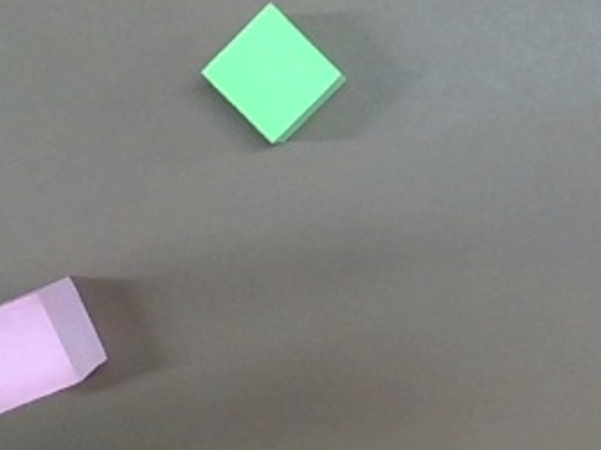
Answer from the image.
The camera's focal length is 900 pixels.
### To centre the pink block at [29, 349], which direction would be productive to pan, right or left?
left

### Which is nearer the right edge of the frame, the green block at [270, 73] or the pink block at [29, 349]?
the green block

